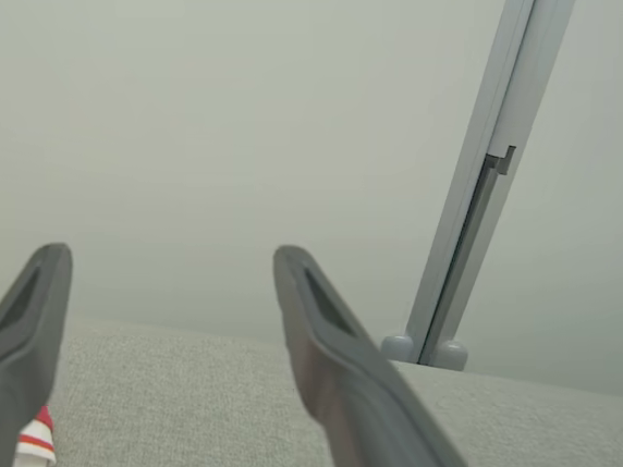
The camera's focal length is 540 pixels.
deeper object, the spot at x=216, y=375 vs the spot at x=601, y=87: the spot at x=601, y=87
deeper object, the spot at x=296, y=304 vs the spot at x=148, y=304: the spot at x=148, y=304
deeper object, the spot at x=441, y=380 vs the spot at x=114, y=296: the spot at x=114, y=296
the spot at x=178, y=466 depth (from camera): 272 mm
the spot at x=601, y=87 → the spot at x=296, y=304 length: 669 mm
